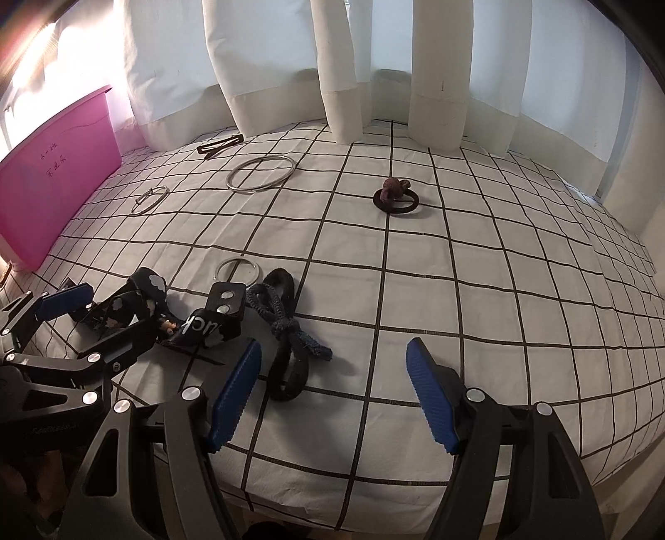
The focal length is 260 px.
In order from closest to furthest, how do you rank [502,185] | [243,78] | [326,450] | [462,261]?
[326,450]
[462,261]
[502,185]
[243,78]

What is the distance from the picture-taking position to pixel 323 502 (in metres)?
0.08

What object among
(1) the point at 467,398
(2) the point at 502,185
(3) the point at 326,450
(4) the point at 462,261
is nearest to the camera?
(1) the point at 467,398

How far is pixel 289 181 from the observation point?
8.78 inches

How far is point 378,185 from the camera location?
217 millimetres

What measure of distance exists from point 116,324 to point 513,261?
0.28 metres

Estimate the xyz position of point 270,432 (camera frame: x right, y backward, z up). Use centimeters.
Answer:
(-2.9, -10.2, -6.9)

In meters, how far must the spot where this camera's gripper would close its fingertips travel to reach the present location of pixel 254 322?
0.05

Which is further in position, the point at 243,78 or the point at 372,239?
the point at 243,78

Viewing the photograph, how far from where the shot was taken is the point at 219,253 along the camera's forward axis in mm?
169

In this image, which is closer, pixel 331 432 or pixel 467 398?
pixel 467 398

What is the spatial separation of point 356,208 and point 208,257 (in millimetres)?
119

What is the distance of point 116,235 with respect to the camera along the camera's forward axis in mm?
200

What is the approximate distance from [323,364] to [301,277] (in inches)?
2.23

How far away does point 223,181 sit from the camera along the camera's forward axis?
0.24 m

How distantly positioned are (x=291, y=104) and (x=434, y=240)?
0.32 metres

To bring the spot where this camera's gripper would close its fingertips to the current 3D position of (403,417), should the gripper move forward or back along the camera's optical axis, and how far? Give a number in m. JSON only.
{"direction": "back", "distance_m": 0.024}

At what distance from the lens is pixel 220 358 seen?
4.86 inches

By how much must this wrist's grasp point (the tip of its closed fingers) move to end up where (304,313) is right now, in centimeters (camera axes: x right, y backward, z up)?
(-1.8, -1.1, 1.9)

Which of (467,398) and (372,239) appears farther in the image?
(372,239)

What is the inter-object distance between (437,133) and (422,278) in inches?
8.49

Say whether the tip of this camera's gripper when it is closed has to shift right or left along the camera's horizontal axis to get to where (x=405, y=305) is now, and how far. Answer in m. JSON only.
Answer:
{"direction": "right", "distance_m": 0.039}

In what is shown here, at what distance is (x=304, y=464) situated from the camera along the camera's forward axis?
3.66 inches

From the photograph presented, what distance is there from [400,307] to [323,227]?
0.271ft

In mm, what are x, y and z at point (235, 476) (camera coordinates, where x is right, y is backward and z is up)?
(-46, -88, -91)

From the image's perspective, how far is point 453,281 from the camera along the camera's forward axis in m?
0.15

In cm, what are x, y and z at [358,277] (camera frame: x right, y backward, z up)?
(1.5, -15.5, 0.3)
